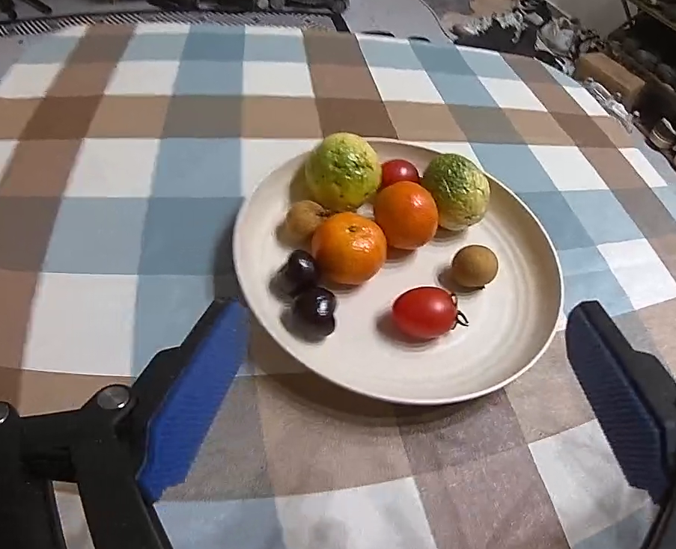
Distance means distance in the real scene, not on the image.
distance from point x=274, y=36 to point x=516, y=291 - 0.45m
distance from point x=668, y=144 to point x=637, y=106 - 0.23m
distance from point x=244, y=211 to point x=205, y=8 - 2.00m
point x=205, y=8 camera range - 1.83m
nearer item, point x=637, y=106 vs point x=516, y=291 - point x=516, y=291
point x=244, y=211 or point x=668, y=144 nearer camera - point x=244, y=211
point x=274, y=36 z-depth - 0.54m
